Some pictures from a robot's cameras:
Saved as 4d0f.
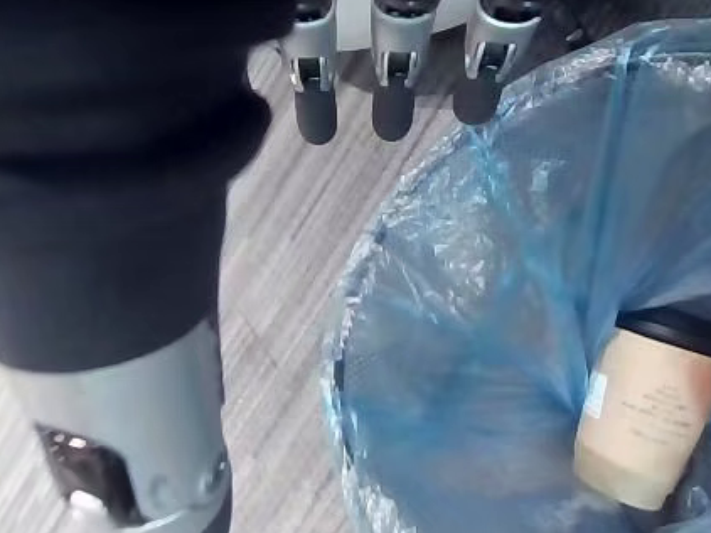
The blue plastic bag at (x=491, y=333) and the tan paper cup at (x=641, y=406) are 0.101 meters apart.
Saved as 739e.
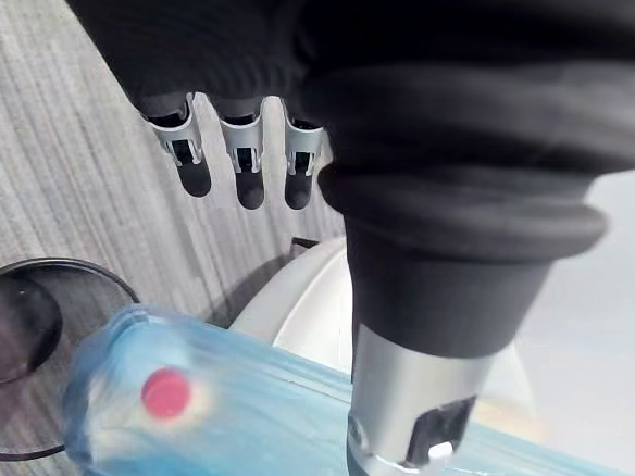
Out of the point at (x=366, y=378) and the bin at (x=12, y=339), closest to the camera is the point at (x=366, y=378).
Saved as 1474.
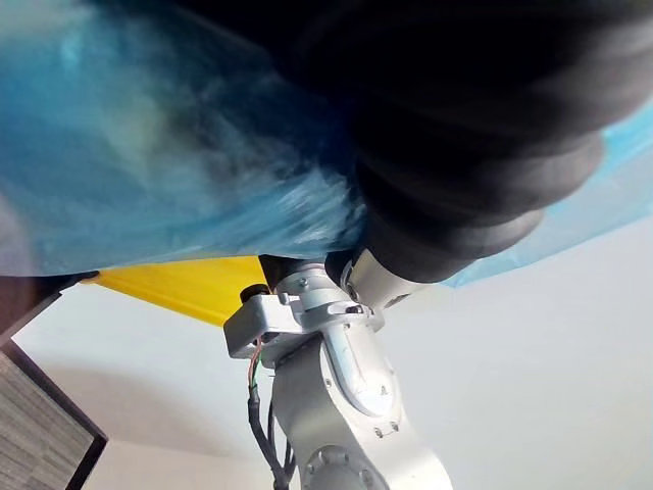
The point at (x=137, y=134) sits 0.076 meters from the camera.
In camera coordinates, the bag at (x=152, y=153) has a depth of 0.077 meters.
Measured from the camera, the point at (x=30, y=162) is 0.079 meters away.
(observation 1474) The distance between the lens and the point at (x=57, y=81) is 0.062 meters.
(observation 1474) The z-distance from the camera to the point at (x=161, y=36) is 0.061 meters.
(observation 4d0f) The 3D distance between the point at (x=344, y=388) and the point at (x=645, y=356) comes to 0.182 meters.
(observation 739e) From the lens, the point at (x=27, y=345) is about 0.519 meters away.
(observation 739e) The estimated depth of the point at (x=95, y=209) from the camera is 0.623 meters.
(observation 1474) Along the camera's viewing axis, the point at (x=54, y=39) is 0.057 meters out.
